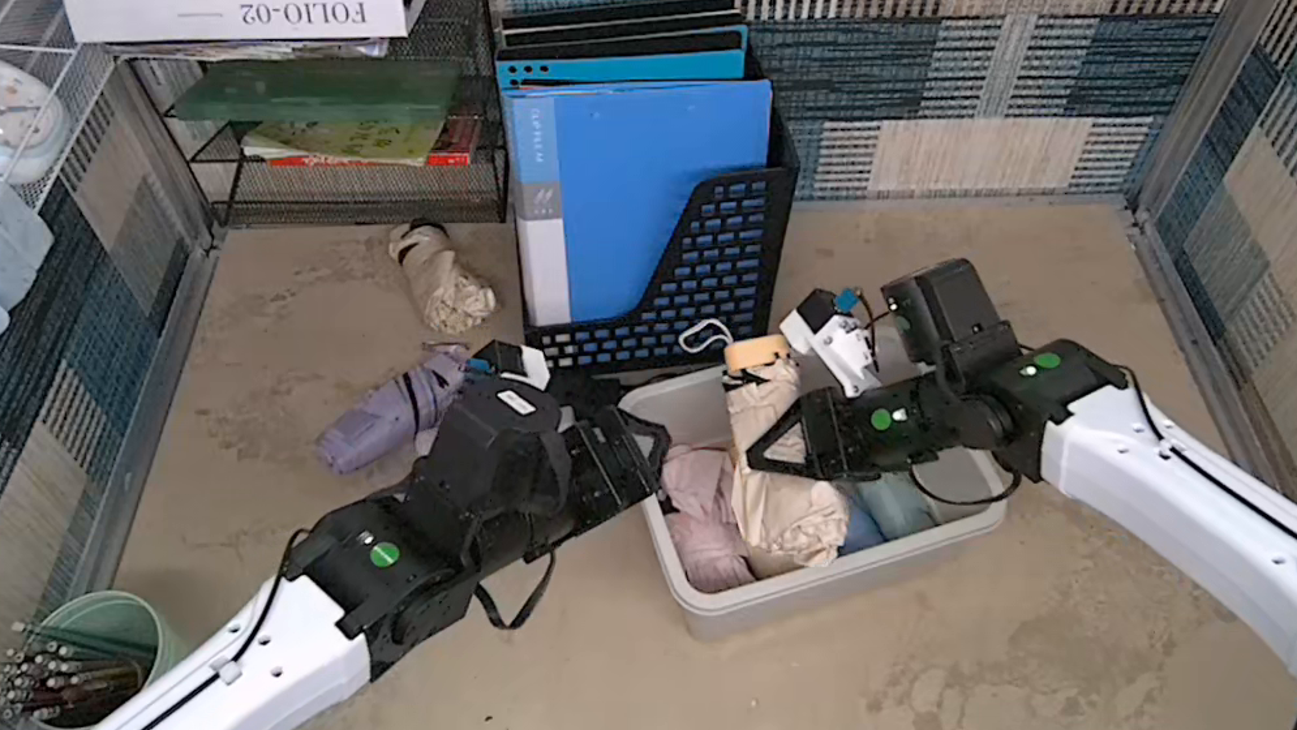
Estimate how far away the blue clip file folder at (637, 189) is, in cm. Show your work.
Actual span ≈ 21.7 cm
Opposite edges: (637, 81), (637, 297)
Span in pixels = 297 − 81 = 216 px
Focal length ≈ 990 px
Depth = focal length × actual span ÷ span in pixels = 990 × 21.7 ÷ 216 = 99.5 cm
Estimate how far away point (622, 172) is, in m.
0.928
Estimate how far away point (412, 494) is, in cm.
57.4
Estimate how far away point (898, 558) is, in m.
0.796
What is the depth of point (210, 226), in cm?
123.3
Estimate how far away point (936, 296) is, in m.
0.659
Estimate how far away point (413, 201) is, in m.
1.241
